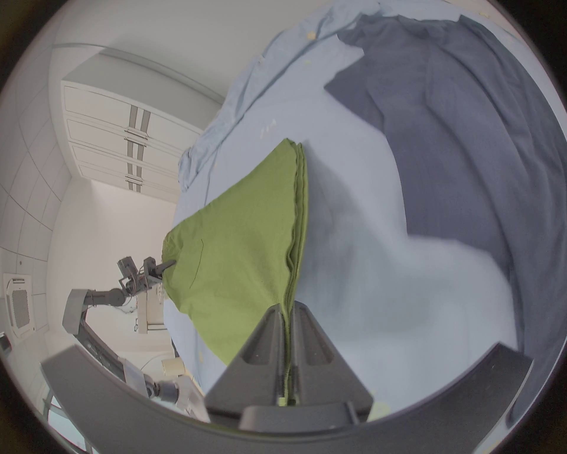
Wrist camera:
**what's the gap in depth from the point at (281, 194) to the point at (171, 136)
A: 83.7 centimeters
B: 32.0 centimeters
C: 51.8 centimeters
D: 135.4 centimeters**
A

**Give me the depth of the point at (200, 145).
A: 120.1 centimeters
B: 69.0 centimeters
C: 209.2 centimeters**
B

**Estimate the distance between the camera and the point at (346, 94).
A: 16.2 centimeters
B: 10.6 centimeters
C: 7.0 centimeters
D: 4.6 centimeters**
A

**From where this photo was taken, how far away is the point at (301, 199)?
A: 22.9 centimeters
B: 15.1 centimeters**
B

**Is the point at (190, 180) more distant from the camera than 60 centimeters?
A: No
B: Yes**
B

